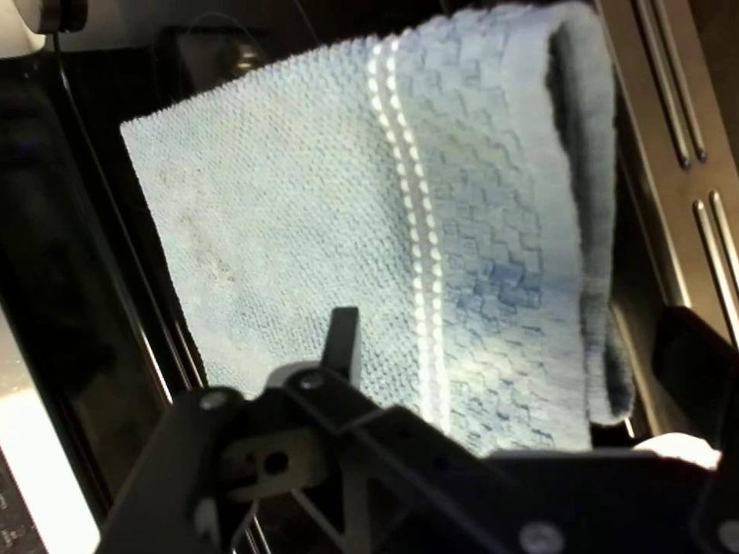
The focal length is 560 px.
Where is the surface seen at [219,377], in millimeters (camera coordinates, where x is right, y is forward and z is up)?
(-108, 414, -72)

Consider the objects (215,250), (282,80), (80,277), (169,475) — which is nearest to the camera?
(169,475)

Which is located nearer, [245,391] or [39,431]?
[245,391]

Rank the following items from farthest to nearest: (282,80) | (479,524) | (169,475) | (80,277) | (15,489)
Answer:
(80,277) > (15,489) > (282,80) > (169,475) > (479,524)

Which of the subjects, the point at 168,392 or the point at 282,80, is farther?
the point at 168,392

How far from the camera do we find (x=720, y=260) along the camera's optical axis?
0.213 meters

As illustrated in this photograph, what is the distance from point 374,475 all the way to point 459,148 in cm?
10.3

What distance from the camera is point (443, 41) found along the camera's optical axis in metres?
0.149

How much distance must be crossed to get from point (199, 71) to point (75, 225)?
0.731ft

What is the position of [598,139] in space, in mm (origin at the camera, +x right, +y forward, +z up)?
(60, 144, 36)

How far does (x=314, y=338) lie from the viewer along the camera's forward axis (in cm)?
28.6

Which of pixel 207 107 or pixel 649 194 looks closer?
pixel 649 194

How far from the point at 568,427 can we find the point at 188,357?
535mm

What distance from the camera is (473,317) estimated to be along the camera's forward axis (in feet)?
0.579

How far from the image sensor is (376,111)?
0.181m

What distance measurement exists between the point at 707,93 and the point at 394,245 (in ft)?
0.455

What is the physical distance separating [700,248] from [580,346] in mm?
97

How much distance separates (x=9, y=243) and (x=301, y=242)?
0.412 metres

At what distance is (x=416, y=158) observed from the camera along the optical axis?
6.96 inches

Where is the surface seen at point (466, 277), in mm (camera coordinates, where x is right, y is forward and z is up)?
(31, 178, 0)

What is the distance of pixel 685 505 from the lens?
0.083m

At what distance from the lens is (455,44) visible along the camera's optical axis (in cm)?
14.5

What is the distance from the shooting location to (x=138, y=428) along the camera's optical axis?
0.613 metres
